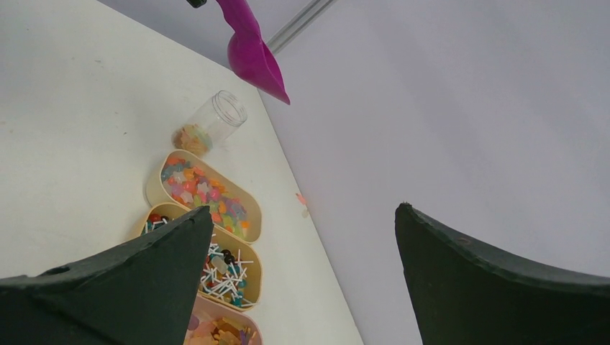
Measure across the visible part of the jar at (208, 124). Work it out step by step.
Actual size: about 6.3 cm
Endpoints: (196, 111), (222, 140)
Apparent size = sqrt((222 - 196)^2 + (140 - 111)^2) = 39 px
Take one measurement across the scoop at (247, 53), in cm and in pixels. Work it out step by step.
Actual size: about 4.3 cm
Endpoints: (229, 63), (266, 45)
Apparent size = sqrt((266 - 229)^2 + (63 - 45)^2) = 41 px
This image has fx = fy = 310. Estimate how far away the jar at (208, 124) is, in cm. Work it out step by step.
Distance from the camera = focal length * actual size / apparent size = 310 * 6.3 / 39 = 50.1 cm
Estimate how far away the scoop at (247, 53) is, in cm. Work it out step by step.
Distance from the camera = focal length * actual size / apparent size = 310 * 4.3 / 41 = 32.5 cm
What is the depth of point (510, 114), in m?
0.569
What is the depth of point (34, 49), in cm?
40.8
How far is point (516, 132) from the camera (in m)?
0.562
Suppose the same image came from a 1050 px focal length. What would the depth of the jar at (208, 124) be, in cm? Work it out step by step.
Distance from the camera = focal length * actual size / apparent size = 1050 * 6.3 / 39 = 169.6 cm
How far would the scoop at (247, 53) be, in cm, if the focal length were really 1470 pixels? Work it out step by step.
Distance from the camera = focal length * actual size / apparent size = 1470 * 4.3 / 41 = 154.2 cm
